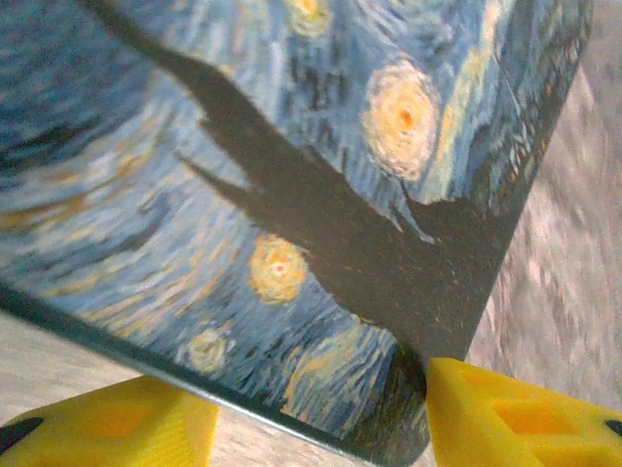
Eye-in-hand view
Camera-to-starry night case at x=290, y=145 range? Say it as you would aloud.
seven centimetres

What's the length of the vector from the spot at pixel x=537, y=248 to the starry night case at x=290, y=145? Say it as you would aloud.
thirty-four centimetres

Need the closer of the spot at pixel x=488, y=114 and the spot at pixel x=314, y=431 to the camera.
the spot at pixel x=314, y=431

